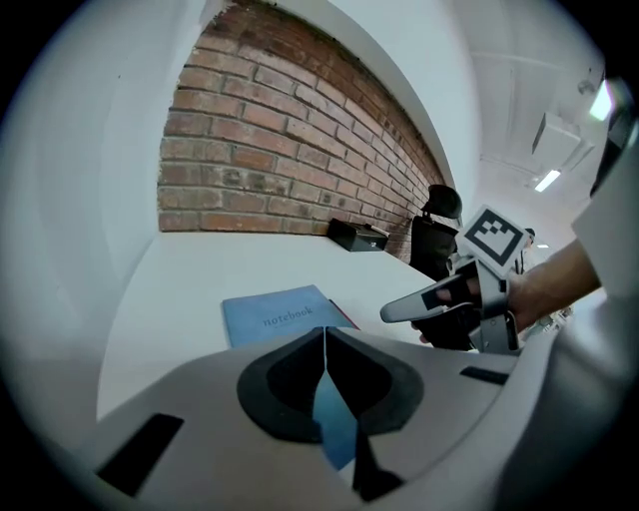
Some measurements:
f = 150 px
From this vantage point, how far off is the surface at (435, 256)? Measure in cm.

81.9 cm

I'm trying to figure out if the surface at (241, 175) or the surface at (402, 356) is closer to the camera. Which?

the surface at (402, 356)

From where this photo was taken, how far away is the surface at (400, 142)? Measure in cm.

62.6 cm

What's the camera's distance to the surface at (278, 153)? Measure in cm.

36.9 cm

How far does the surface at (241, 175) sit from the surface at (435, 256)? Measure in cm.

106.7 cm

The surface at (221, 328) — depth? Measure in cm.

14.7 cm

